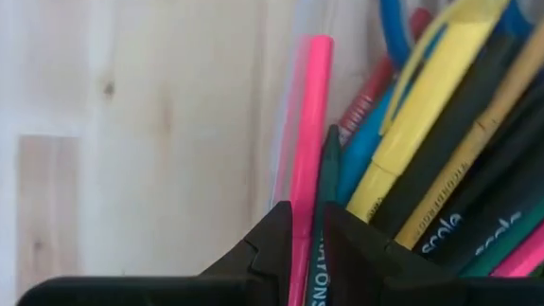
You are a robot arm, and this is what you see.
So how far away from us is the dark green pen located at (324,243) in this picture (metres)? 0.099
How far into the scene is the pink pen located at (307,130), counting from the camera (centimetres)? 11.9
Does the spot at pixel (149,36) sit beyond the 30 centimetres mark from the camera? No.
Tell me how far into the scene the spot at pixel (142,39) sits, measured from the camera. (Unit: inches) 6.0
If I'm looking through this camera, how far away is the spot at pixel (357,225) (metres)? 0.084
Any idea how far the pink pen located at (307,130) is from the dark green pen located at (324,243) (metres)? 0.043
